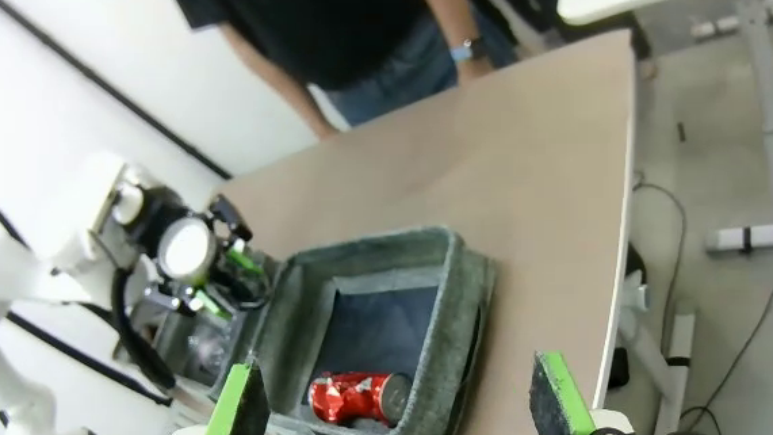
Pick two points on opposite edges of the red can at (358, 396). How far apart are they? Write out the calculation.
Actual span ≈ 4.7 cm
Endpoints: (358, 418), (359, 373)
Apparent span = √((359 − 358)² + (418 − 373)²) = 45 px
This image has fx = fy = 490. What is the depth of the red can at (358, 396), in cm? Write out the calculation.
Depth = focal length × actual span / apparent span = 490 × 4.7 / 45 = 51.2 cm
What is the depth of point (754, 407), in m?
0.874
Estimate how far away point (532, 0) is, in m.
1.611
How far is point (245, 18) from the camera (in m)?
0.860
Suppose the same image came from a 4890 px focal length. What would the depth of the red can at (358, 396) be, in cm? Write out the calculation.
Depth = focal length × actual span / apparent span = 4890 × 4.7 / 45 = 510.7 cm
